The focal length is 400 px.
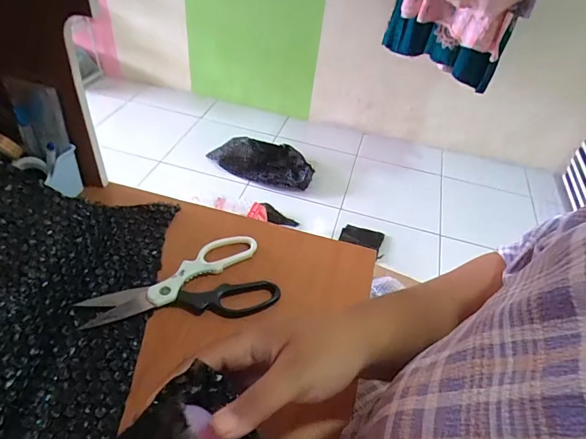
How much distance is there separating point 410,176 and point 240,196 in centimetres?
79.7

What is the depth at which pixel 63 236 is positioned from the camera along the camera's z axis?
1.458ft

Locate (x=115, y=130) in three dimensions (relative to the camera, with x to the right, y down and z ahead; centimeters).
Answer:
(-91.8, -46.1, 205.0)

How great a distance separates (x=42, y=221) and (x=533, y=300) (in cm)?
46.2

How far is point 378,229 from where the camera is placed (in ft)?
5.070

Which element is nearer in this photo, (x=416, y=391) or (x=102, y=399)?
(x=416, y=391)

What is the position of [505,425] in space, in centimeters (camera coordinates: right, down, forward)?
(9.4, 9.1, 17.5)

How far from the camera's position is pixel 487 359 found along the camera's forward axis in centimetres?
20.3

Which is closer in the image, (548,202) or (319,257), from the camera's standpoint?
(319,257)

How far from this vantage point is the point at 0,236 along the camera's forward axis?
39.1 cm

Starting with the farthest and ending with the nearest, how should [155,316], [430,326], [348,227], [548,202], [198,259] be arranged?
[548,202]
[348,227]
[198,259]
[155,316]
[430,326]

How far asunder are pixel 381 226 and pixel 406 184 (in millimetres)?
341

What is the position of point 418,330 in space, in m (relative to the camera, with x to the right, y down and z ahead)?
(0.097, 0.085, 0.304)

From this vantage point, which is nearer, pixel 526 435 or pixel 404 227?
pixel 526 435

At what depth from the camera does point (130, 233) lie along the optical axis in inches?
18.54

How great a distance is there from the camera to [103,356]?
1.191 ft

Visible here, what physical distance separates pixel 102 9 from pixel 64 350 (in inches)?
77.89

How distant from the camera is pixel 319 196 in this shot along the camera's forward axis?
164.1 centimetres

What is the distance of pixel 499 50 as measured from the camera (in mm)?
1315

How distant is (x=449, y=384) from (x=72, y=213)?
43.7 centimetres

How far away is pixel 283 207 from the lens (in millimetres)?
1571

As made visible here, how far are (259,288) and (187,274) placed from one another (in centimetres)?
8.0

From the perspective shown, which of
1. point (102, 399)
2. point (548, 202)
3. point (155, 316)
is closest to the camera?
point (102, 399)
